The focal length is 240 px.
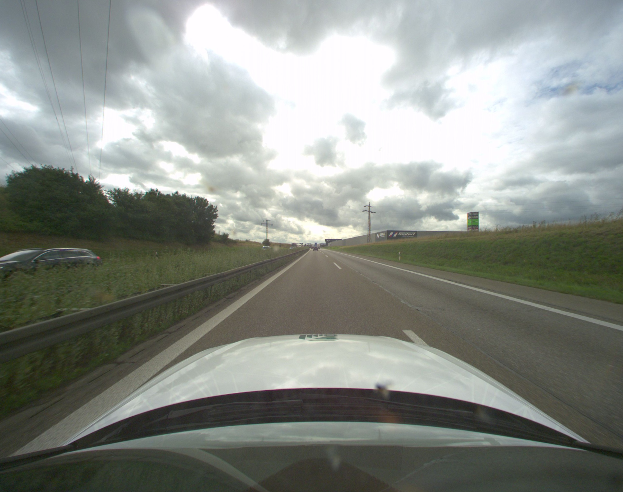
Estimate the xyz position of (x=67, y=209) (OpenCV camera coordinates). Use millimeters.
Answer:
(-21552, -3181, 21203)

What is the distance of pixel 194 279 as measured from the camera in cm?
641

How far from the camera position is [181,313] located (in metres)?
5.13

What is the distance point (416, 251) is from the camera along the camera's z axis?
86.5ft

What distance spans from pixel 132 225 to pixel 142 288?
30.2m

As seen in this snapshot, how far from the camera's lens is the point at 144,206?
29226 mm

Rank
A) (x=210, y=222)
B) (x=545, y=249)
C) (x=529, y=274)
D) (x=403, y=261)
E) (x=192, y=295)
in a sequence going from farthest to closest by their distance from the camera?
(x=210, y=222), (x=403, y=261), (x=545, y=249), (x=529, y=274), (x=192, y=295)

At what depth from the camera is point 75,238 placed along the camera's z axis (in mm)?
21819

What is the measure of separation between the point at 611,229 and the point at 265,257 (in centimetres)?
1706

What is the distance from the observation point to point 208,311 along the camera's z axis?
5844mm

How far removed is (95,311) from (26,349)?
2.47 feet

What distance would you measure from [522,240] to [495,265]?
247cm

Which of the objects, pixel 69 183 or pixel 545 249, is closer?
pixel 545 249

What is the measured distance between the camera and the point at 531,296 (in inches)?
266

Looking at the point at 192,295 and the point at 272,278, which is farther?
the point at 272,278

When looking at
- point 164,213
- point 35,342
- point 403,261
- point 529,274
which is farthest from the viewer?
point 164,213

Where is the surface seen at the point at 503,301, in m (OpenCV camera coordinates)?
(5.13, 1.46, 6.22)

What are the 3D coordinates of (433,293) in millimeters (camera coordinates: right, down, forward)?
(3830, 1468, 7370)

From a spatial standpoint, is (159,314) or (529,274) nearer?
(159,314)

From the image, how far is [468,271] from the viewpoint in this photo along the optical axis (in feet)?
42.3

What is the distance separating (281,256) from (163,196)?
26.9 m

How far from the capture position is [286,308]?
583cm

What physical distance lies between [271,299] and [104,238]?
90.6ft
